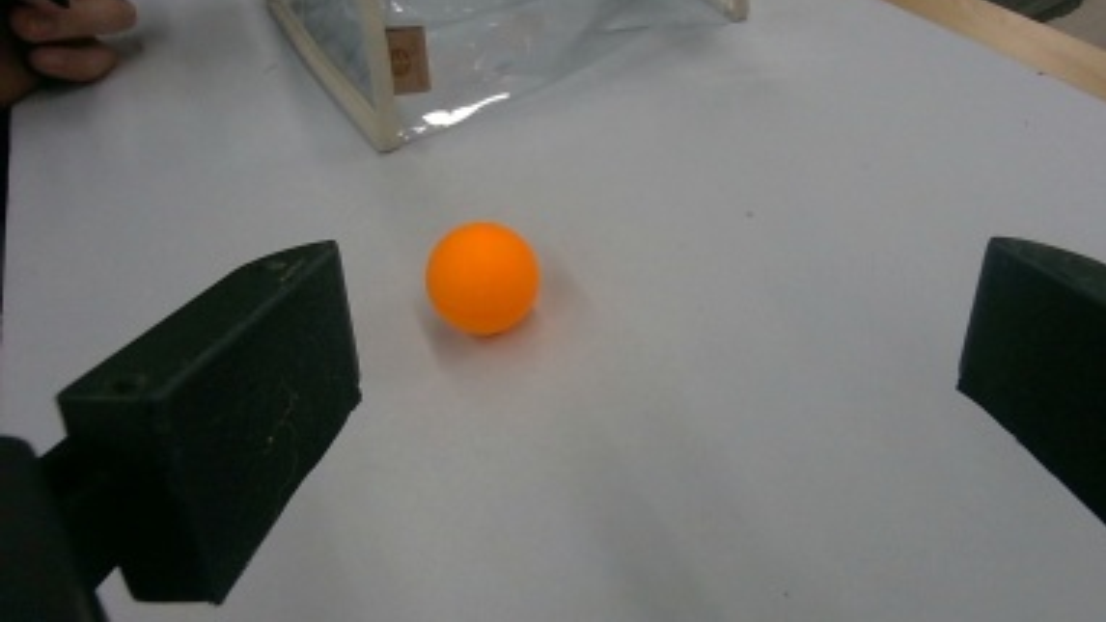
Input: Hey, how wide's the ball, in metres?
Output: 0.039
